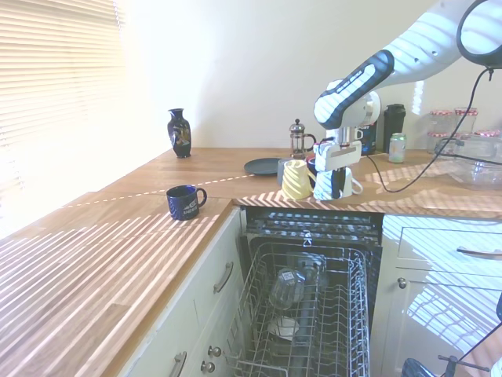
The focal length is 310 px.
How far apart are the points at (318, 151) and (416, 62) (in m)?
0.343
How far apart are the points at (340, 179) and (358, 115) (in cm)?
23.6
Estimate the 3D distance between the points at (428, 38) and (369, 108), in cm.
24.4
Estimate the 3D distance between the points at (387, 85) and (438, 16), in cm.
14.8
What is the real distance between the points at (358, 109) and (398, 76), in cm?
15.8
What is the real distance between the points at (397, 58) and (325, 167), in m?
0.351
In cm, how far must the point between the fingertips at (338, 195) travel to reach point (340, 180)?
5.4
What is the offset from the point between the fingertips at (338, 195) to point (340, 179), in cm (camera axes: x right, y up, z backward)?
-0.3, 4.9, 2.8
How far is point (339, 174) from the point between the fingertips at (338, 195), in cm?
7.3
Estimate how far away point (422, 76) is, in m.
0.628
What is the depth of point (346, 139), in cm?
90.4
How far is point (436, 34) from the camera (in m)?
0.549
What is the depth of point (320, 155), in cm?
89.3
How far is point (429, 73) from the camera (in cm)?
61.7
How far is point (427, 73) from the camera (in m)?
0.617
